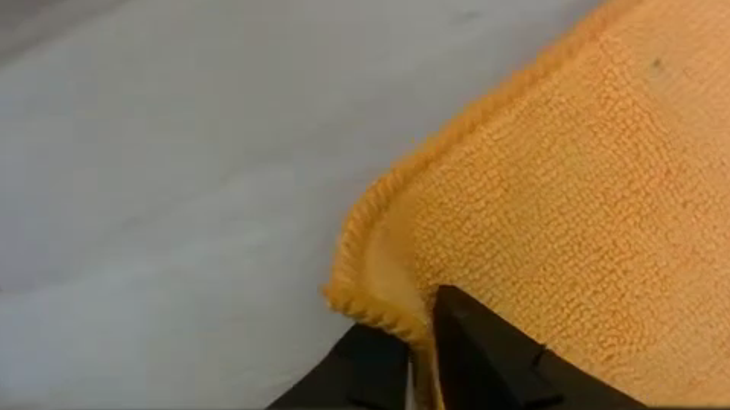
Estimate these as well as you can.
Where along the depth axis is pixel (387, 92), counting from the camera (cm)?
11.3

Tell me the distance from the viewpoint to pixel (435, 38). [cm]
11.4

How much is the distance from pixel (435, 38) to pixel (659, 186) (cm)?
6.0

